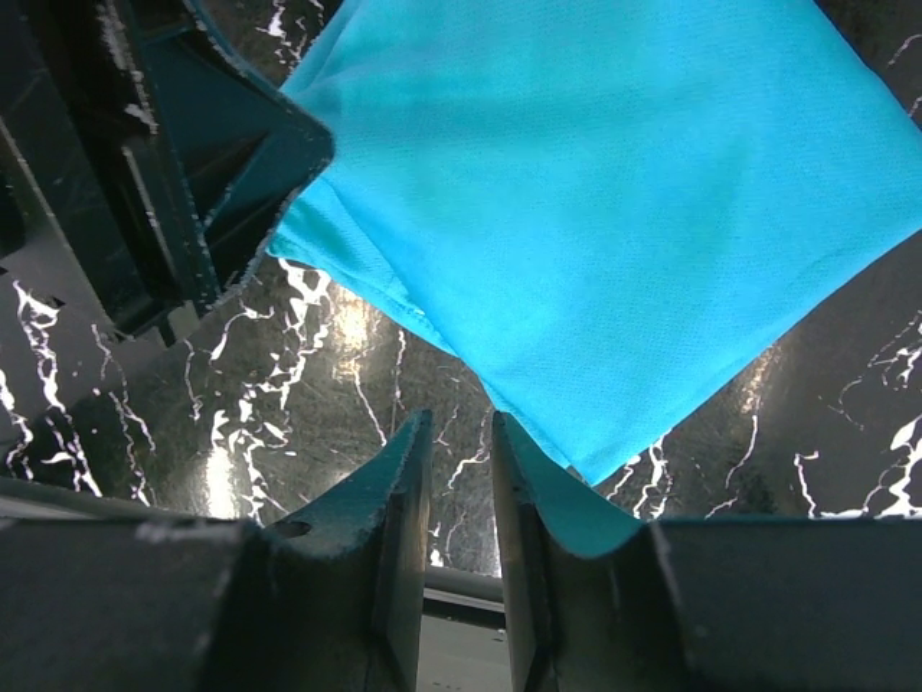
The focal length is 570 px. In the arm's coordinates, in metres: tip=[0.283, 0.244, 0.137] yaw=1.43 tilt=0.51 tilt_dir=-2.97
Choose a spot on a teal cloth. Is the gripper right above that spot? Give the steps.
Teal cloth: at (600, 195)
Going straight down, the gripper lands at: (499, 320)
Error right in the picture ≈ 0.036 m
Error up in the picture ≈ 0.051 m
Picture right, in the arm's axes = (cos(yaw), sin(yaw)) = (cos(1.43), sin(1.43)) = (0.140, 0.990)
Picture up, in the arm's axes = (-sin(yaw), cos(yaw)) = (-0.990, 0.140)
Move = error right × picture right + error up × picture up = 0.036 × (0.140, 0.990) + 0.051 × (-0.990, 0.140) = (-0.045, 0.043) m
Goal = tip + move = (0.283, 0.244) + (-0.045, 0.043) = (0.238, 0.287) m
Distance to move = √((-0.045)² + 0.043²) = 0.062 m
Lined up (within 0.02 m)? 0.062 ≥ 0.02, so no
